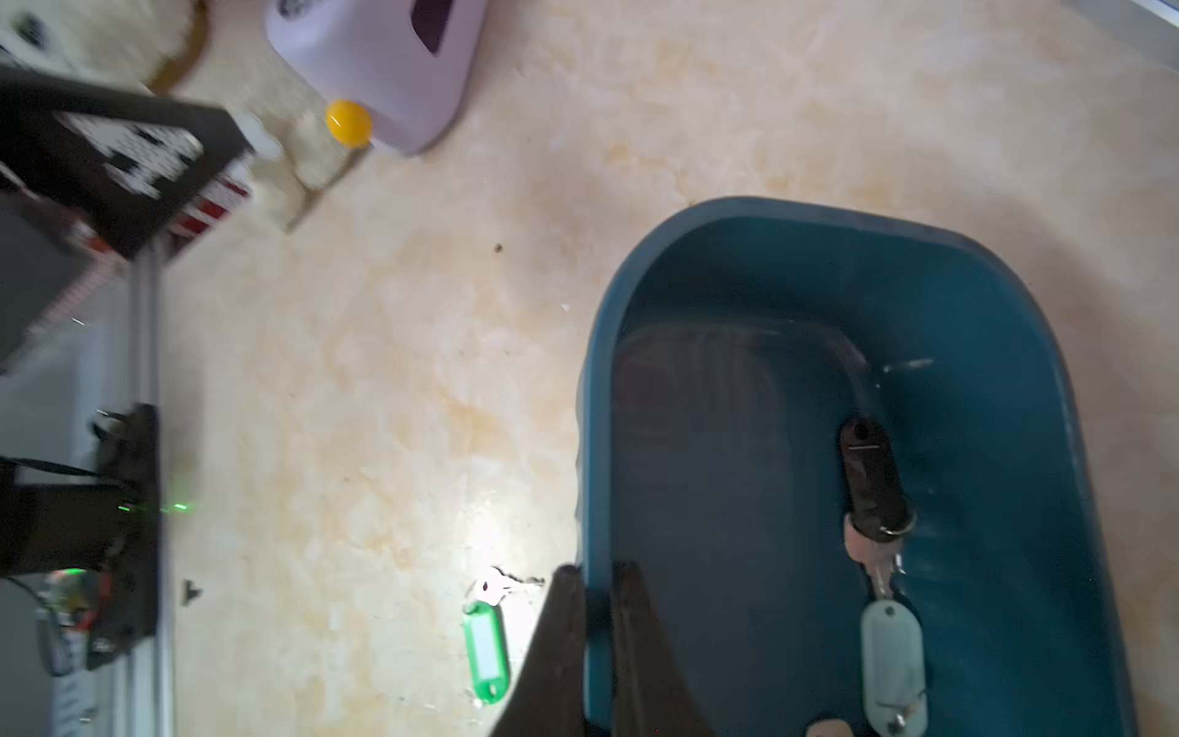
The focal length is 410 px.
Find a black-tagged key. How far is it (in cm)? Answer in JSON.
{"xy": [871, 471], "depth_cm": 18.1}
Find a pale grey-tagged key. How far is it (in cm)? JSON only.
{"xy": [894, 658], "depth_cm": 17.4}
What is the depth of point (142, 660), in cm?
32.3
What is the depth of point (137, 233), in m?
0.17
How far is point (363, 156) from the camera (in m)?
0.40
